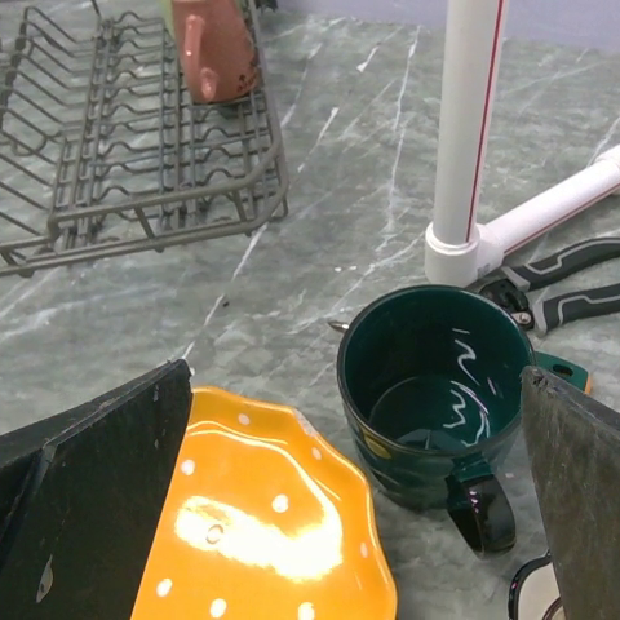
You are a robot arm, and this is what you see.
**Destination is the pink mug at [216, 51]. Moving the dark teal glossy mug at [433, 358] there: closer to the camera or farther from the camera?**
farther

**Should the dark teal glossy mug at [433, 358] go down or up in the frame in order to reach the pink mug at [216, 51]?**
up

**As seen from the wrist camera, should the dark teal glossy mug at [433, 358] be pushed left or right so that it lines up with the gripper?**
left

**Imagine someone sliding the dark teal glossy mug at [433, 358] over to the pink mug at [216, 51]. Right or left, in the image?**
left

